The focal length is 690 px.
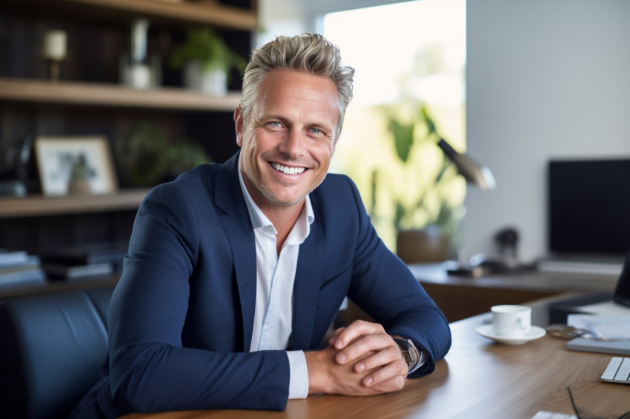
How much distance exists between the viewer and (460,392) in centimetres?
119

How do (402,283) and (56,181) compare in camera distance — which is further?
(56,181)

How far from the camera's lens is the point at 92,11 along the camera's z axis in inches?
128

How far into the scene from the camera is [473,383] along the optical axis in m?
1.24

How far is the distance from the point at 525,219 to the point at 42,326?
117 inches

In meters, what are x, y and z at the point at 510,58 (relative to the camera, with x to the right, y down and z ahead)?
(1.09, -0.84, 3.83)

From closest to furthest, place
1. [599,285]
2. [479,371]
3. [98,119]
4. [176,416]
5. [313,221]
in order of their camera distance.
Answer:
[176,416] → [479,371] → [313,221] → [599,285] → [98,119]

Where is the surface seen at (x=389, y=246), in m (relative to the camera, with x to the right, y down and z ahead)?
(0.49, 0.24, 4.53)

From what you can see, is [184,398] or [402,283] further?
[402,283]

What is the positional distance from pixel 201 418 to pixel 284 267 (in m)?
0.55

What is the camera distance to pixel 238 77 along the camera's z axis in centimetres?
384

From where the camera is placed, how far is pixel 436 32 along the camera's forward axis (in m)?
4.21

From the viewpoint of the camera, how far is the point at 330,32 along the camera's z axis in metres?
4.64

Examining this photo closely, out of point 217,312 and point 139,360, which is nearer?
point 139,360

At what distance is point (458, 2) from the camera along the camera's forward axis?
406 centimetres

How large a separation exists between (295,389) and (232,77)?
117 inches

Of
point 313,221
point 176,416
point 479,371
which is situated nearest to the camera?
point 176,416

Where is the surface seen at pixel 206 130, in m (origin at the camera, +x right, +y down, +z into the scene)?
(-0.62, -0.45, 3.92)

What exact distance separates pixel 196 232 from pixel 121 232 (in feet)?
8.02

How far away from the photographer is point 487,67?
12.8 feet

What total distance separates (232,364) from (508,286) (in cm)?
194

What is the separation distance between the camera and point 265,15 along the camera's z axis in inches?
167

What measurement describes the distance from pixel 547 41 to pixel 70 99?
2472 millimetres
